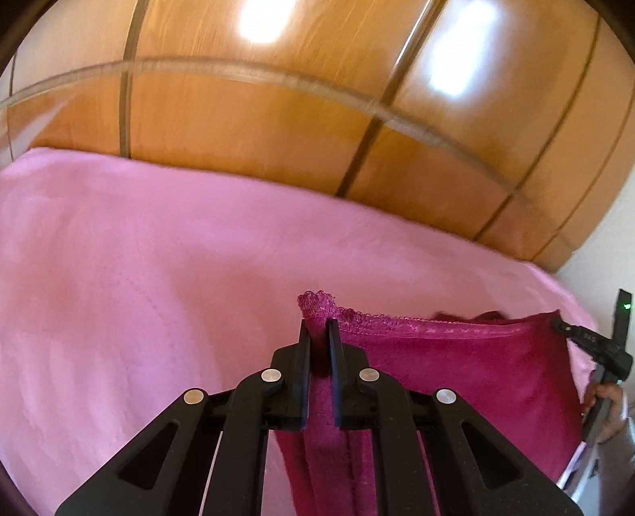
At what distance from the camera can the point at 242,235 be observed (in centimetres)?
25.2

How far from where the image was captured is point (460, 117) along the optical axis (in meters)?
0.307

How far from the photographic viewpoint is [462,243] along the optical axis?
472 mm

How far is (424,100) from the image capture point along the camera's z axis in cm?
29.1

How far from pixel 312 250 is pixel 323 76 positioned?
0.234 m

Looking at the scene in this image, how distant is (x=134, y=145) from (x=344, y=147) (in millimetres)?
330

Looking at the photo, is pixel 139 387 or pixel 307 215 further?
pixel 307 215

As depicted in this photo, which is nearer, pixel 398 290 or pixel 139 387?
pixel 139 387

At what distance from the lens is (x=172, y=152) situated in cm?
30.2

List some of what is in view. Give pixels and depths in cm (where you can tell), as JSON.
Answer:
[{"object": "wooden wardrobe", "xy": [299, 117], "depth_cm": 30.5}, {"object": "pink sheet", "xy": [137, 279], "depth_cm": 17.0}, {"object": "white wall", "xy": [613, 239]}, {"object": "small magenta garment", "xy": [460, 367]}]

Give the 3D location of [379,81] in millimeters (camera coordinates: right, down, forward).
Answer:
(85, -244, 272)

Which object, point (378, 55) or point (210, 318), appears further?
point (378, 55)

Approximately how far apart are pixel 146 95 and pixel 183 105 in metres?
0.064

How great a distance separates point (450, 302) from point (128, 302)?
361mm

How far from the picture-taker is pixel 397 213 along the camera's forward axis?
0.448m

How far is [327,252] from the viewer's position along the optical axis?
11.06 inches

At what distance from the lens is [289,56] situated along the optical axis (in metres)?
0.239

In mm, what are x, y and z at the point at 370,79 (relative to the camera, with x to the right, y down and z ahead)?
(72, -245, 271)
